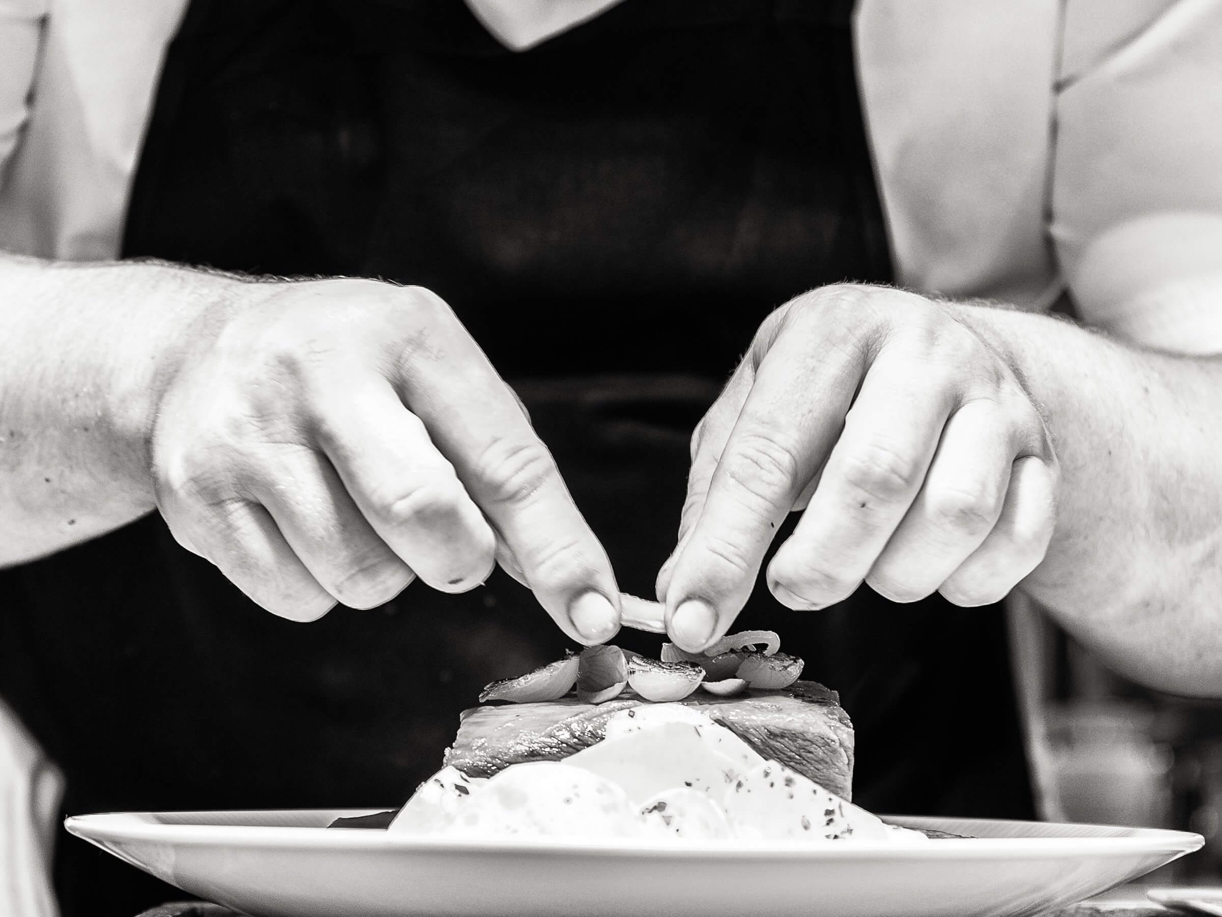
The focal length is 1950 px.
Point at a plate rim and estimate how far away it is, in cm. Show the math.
Pixel: (722, 851)
Edges: (64, 826), (1201, 842)
Size in the image = sqrt((1201 - 64)^2 + (842 - 826)^2) = 1137 px
Physical size ≈ 25.0 cm
Distance = focal length * physical size / size in the image = 1950 * 25.0 / 1137 = 42.9 cm
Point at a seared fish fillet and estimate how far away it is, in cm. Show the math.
Pixel: (749, 714)
Edges: (456, 736), (852, 729)
Size in the image = sqrt((852 - 456)^2 + (736 - 729)^2) = 396 px
Physical size ≈ 11.1 cm
Distance = focal length * physical size / size in the image = 1950 * 11.1 / 396 = 54.7 cm
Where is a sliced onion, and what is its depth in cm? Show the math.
Pixel: (535, 683)
Edges: (479, 700), (576, 671)
Size in the image = sqrt((576 - 479)^2 + (700 - 671)^2) = 101 px
Physical size ≈ 3.0 cm
Distance = focal length * physical size / size in the image = 1950 * 3.0 / 101 = 57.9 cm
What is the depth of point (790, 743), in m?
0.543
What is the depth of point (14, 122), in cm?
77.7
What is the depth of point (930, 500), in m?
0.521
